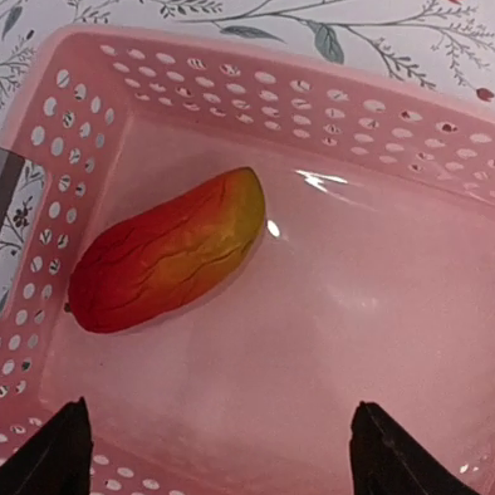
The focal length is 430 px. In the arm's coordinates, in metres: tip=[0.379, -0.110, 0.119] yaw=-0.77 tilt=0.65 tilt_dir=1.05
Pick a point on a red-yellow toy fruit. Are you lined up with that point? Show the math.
Red-yellow toy fruit: at (167, 254)
Going straight down, the gripper lands at: (265, 352)
Gap right in the image ≈ -0.038 m
Gap up in the image ≈ 0.048 m
Image right, in the arm's axes = (cos(yaw), sin(yaw)) = (cos(-0.77), sin(-0.77)) = (0.718, -0.696)
Image up, in the arm's axes = (-sin(yaw), cos(yaw)) = (0.696, 0.718)
Move = gap right · image right + gap up · image up = -0.038 · (0.718, -0.696) + 0.048 · (0.696, 0.718) = (0.006, 0.061) m
Target = tip + move = (0.379, -0.110) + (0.006, 0.061) = (0.385, -0.049) m
Length of the move = √(0.006² + 0.061²) = 0.061 m
Lined up (within 0.02 m)? 0.061 ≥ 0.02, so no
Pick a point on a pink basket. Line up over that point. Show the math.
Pink basket: at (324, 102)
Going straight down, the gripper lands at: (265, 352)
Gap right in the image ≈ 0.031 m
Gap up in the image ≈ 0.107 m
Image right, in the arm's axes = (cos(yaw), sin(yaw)) = (cos(-0.77), sin(-0.77)) = (0.718, -0.696)
Image up, in the arm's axes = (-sin(yaw), cos(yaw)) = (0.696, 0.718)
Move = gap right · image right + gap up · image up = 0.031 · (0.718, -0.696) + 0.107 · (0.696, 0.718) = (0.097, 0.055) m
Target = tip + move = (0.379, -0.110) + (0.097, 0.055) = (0.476, -0.055) m
Length of the move = √(0.097² + 0.055²) = 0.112 m
Lined up to begin with (within 0.02 m)? 0.112 ≥ 0.02, so no
